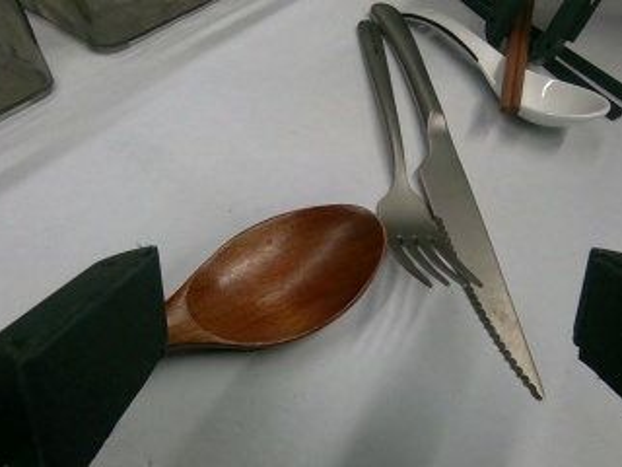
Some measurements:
How much farther from the camera is point column 243, row 263 than point column 88, row 318? A rough figure will do. Spell it out.
seven centimetres
How far into the scene is point column 273, row 438, counting from the camera? A rough figure will do. Spell it out.
twelve centimetres
I'd like to know the distance between point column 0, row 143 and point column 150, row 390. A rough figure will do. Spell it out.
twelve centimetres
distance point column 273, row 438 and point column 63, row 131
A rough figure will do. Spell it out.
fourteen centimetres
